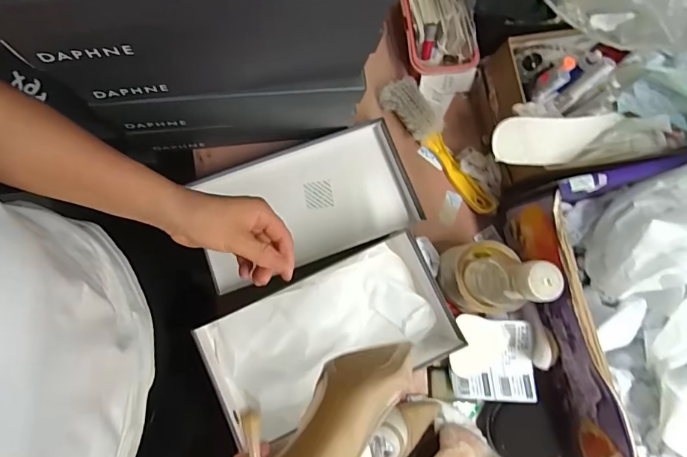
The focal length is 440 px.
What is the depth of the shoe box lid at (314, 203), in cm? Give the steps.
Edge pixels: (205, 251), (409, 179)
True size parallel to the image plane ≈ 30.6 cm
Size in the image = √((409 - 205)² + (251 - 179)²) = 216 px
Distance from the camera = focal length · true size / size in the image = 440 · 30.6 / 216 = 62.3 cm
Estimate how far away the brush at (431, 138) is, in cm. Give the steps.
Edge pixels: (390, 82), (481, 215)
True size parallel to the image plane ≈ 23.8 cm
Size in the image = √((481 - 390)² + (215 - 82)²) = 161 px
Distance from the camera = focal length · true size / size in the image = 440 · 23.8 / 161 = 65.0 cm
